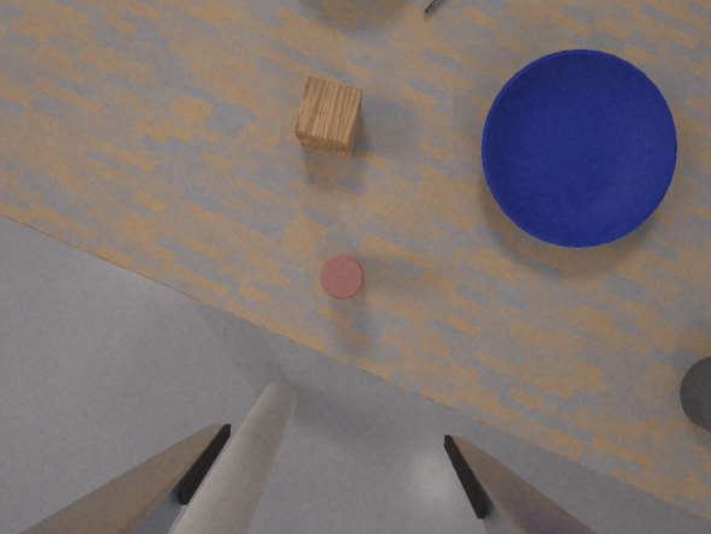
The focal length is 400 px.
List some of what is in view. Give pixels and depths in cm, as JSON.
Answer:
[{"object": "bowl", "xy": [579, 148], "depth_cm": 30.1}, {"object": "block", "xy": [328, 117], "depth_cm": 26.6}, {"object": "cylinder", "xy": [341, 277], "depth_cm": 24.9}]

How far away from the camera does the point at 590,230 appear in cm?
29.1

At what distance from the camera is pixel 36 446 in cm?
102.5

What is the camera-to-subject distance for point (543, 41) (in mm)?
302

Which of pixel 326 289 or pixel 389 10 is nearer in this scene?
pixel 326 289

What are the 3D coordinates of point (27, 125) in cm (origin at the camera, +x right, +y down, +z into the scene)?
(-24.9, -10.7, 30.2)

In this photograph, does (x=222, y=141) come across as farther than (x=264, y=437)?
No

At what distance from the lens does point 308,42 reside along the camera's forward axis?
0.30 metres

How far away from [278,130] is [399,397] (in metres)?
0.86

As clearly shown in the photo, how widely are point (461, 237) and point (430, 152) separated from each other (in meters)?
0.07

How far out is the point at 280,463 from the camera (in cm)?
103.1

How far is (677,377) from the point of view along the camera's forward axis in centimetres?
31.3

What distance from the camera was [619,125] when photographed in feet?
0.97

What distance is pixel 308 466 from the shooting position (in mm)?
1031

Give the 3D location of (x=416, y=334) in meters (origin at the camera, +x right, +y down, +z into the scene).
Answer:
(0.047, 0.052, 0.310)

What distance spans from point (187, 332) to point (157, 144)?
0.81 metres

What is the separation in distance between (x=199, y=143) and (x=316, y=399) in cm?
84.1

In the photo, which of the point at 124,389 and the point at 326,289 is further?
the point at 124,389
